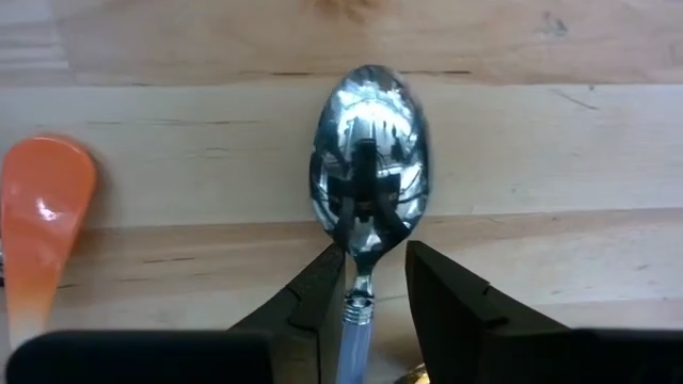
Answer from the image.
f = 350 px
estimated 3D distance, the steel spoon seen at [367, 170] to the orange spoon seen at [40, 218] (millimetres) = 90
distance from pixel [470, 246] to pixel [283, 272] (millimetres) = 66
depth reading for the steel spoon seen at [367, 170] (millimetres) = 91
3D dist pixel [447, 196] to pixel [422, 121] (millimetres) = 30
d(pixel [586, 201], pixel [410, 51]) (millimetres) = 81
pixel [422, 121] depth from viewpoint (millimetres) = 92
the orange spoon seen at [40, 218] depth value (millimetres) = 93
